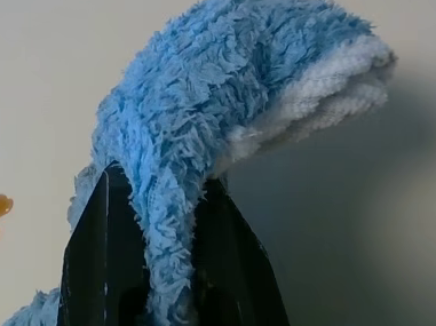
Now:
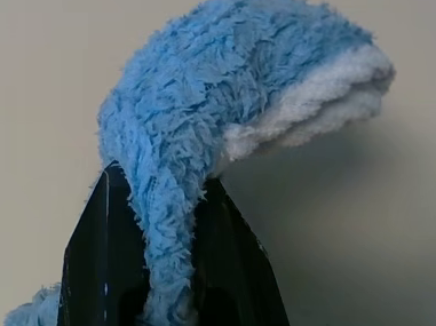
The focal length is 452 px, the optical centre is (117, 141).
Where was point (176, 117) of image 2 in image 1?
moved
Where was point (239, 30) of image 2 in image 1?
moved
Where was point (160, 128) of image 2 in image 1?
moved
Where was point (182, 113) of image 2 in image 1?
moved
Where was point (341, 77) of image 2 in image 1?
moved
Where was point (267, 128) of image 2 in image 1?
moved
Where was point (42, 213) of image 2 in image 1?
hidden
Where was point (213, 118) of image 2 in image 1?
moved
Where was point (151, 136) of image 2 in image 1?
moved
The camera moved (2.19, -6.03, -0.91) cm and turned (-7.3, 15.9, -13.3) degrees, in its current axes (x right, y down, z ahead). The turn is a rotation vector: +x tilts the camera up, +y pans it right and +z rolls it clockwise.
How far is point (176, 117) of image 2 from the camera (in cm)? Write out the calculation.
Same point in image 1: it moved, so can't triangulate
Depth by eye ~ 10.1 cm
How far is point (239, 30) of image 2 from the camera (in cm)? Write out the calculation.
Same point in image 1: it moved, so can't triangulate
Depth by eye ~ 10.8 cm
